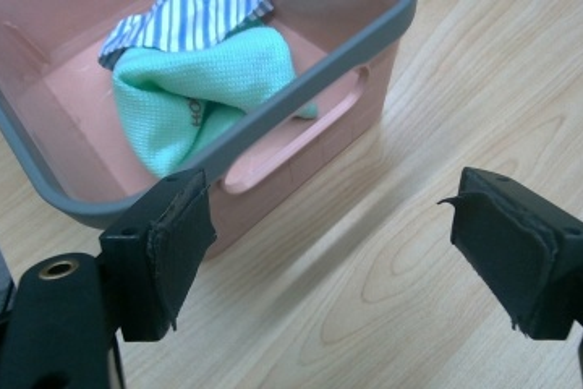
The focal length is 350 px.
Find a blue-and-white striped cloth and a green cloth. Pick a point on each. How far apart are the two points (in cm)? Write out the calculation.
Blue-and-white striped cloth: at (185, 25), depth ≈ 23.1 cm
Green cloth: at (187, 93), depth ≈ 20.3 cm
Offset across the image ≈ 5.4 cm
Depth offset = 23.1 - 20.3 = 2.8 cm
Distance = sqrt(offset across the image^2 + depth offset^2) = sqrt(5.4^2 + 2.8^2) = 6.1 cm
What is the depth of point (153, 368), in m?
0.179
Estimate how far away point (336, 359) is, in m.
0.173
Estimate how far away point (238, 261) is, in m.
0.200
